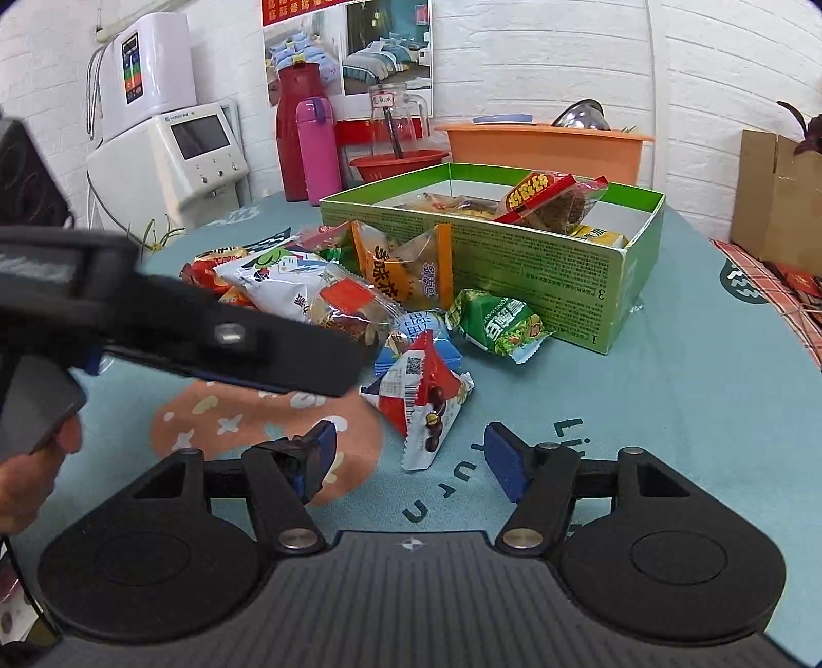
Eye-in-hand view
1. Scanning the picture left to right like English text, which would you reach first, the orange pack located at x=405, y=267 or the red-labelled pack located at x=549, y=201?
The orange pack
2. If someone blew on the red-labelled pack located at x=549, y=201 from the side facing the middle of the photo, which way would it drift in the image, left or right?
Right
